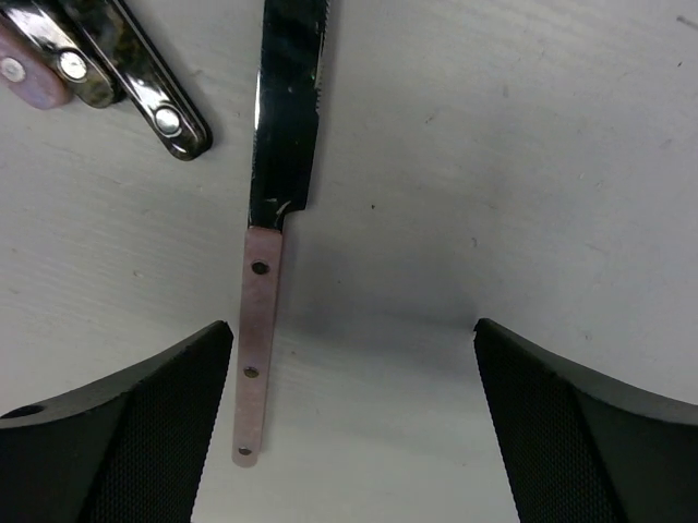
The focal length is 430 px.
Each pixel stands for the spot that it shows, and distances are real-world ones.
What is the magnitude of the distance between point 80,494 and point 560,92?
13.7cm

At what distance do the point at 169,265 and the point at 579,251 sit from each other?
0.447 ft

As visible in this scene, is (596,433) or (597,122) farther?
(597,122)

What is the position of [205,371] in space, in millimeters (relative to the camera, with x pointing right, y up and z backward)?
(-43, -29, -120)

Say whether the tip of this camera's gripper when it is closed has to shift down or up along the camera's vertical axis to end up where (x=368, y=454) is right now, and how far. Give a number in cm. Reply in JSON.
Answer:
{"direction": "down", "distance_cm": 6.6}

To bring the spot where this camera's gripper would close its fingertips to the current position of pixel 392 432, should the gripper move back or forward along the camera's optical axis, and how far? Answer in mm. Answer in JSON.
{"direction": "forward", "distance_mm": 34}

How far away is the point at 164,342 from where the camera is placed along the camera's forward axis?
0.164m

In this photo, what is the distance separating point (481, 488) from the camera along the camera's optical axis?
20.0 centimetres

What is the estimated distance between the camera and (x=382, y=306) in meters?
0.151

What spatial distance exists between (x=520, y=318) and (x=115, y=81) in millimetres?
144

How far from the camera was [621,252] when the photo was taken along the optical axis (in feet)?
0.448

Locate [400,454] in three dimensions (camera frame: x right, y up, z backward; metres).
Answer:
(0.019, -0.083, -0.190)

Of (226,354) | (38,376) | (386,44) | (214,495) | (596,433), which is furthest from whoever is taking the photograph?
(214,495)

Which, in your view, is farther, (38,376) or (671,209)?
(38,376)

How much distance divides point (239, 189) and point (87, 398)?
7.2 cm

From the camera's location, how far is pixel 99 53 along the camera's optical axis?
0.108 m

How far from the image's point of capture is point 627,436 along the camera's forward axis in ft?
0.210

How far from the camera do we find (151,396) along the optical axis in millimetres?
89

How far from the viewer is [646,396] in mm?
80

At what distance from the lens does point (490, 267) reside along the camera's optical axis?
0.464 feet

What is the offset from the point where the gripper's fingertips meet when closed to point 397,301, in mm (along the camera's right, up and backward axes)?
(15, 6, 0)

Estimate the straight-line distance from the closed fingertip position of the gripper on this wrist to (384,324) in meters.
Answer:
0.012

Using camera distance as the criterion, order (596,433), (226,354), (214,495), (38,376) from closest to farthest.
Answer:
(596,433) < (226,354) < (38,376) < (214,495)

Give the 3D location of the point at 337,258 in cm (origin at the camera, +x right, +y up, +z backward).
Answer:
(-0.7, 0.3, -14.2)

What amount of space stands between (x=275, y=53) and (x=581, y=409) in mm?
106
